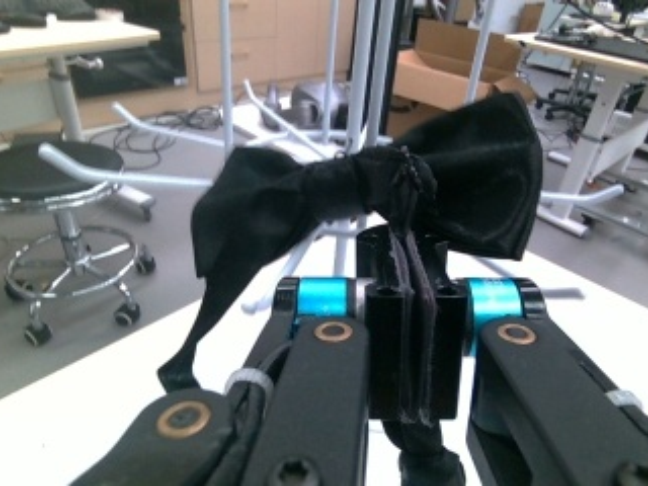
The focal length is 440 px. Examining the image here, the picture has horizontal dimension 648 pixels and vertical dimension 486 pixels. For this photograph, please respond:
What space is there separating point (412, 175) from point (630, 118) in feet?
8.260

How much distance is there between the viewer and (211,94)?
2710 millimetres

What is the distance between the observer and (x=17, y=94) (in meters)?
1.498

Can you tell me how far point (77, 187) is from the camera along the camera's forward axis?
3.316 feet

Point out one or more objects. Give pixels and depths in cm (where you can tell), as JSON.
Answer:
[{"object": "black bow tie", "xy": [371, 191]}, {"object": "stool", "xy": [55, 191], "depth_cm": 98.6}]

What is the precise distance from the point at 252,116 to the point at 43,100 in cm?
118.2

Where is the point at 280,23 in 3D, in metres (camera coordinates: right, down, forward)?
(-0.271, -1.396, 2.808)

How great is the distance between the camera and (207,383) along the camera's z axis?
1.100ft

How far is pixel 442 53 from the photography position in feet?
6.503

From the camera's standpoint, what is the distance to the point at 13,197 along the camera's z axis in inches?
37.95

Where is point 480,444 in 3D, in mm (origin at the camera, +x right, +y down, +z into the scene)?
(27, 34, 73)

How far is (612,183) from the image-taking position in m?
2.213

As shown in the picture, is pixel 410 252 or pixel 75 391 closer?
pixel 410 252

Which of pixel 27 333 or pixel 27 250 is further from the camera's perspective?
pixel 27 250

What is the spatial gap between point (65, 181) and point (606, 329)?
106.8 centimetres

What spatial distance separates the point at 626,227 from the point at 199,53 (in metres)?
2.354

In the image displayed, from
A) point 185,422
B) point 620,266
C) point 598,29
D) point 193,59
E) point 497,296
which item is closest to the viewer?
point 185,422

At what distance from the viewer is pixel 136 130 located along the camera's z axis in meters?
2.368
